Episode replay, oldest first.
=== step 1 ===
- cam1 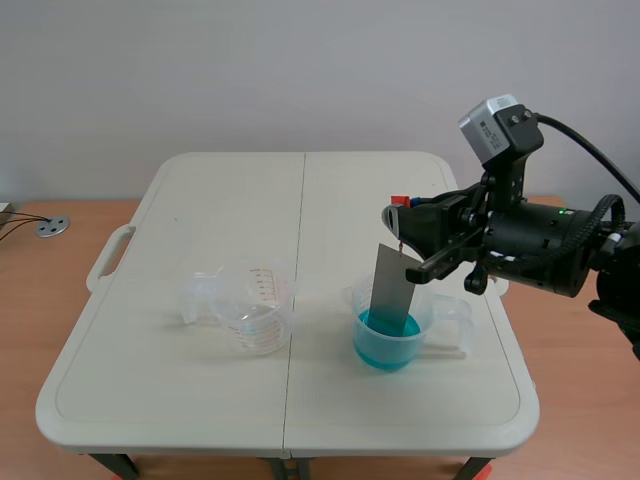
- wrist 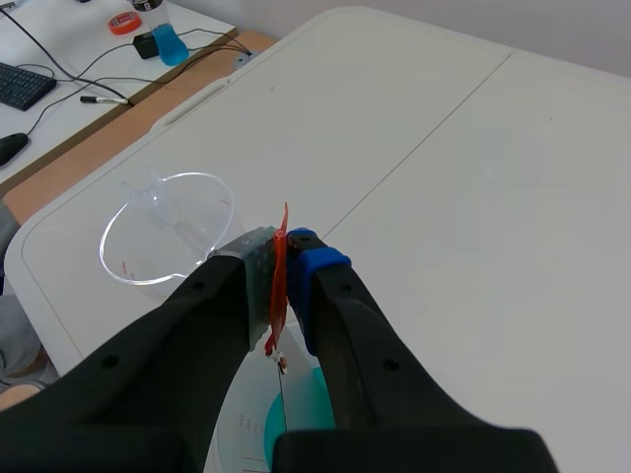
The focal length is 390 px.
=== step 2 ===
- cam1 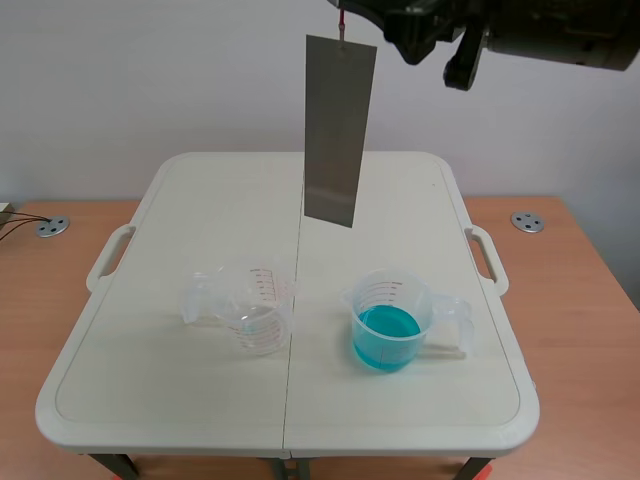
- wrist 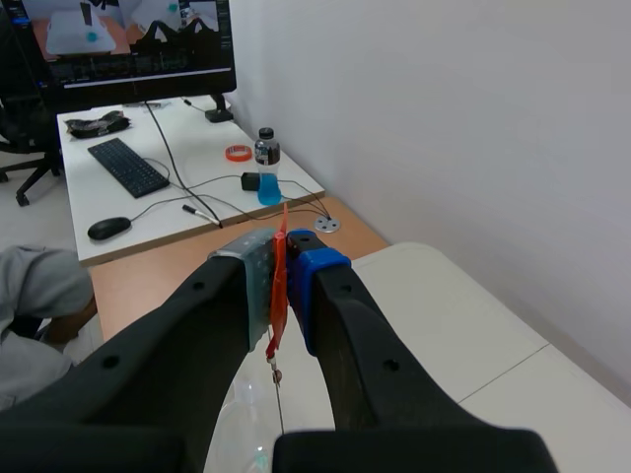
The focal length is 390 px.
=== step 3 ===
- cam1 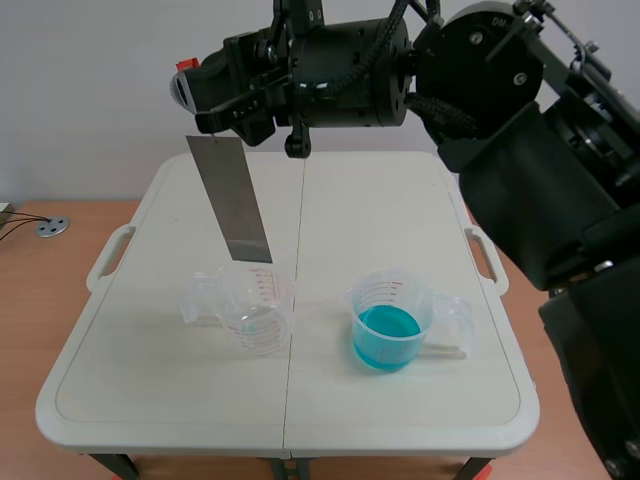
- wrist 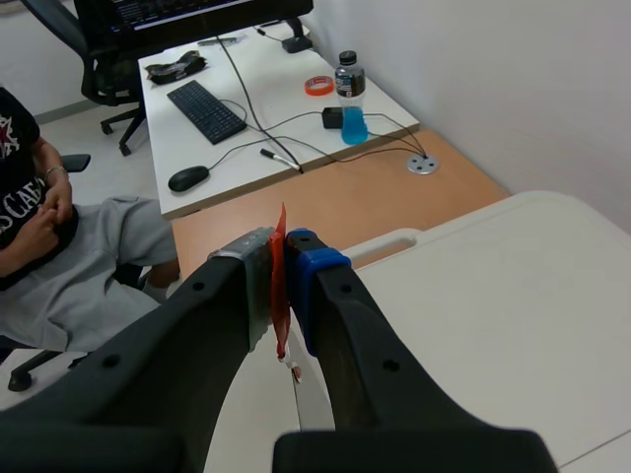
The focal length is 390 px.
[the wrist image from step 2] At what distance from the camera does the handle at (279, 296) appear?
About 4.8 inches
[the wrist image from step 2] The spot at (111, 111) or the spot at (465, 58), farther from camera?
The spot at (111, 111)
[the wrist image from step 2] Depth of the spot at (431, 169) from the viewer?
About 31.8 inches
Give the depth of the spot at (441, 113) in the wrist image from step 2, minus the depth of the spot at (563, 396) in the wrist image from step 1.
19.6 inches
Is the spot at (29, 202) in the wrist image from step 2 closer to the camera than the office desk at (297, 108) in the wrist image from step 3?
No
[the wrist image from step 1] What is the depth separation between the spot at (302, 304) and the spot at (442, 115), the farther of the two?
About 11.2 inches
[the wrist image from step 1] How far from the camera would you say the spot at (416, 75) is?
About 17.1 inches
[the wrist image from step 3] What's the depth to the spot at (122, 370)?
About 2.5 inches
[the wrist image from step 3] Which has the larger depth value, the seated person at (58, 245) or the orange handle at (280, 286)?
The seated person
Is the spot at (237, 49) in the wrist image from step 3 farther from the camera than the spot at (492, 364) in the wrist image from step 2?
Yes
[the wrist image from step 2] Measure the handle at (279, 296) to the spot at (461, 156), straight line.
About 26.9 inches
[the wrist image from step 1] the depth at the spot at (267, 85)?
About 18.6 inches
